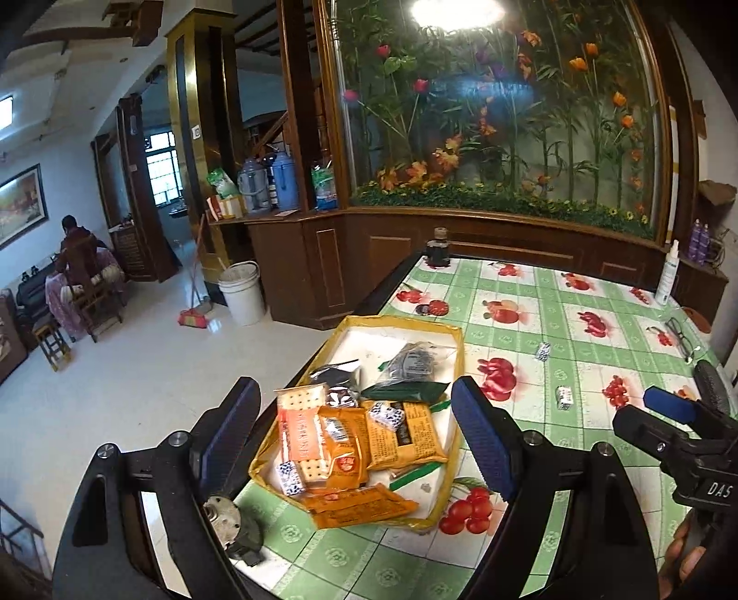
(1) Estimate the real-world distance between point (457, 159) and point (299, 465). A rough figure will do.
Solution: 1358 mm
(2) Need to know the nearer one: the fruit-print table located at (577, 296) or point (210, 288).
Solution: the fruit-print table located at (577, 296)
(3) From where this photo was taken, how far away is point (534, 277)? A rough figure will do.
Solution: 593 mm
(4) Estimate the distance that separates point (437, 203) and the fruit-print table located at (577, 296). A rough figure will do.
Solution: 940 mm
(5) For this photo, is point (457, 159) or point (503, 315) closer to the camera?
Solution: point (503, 315)
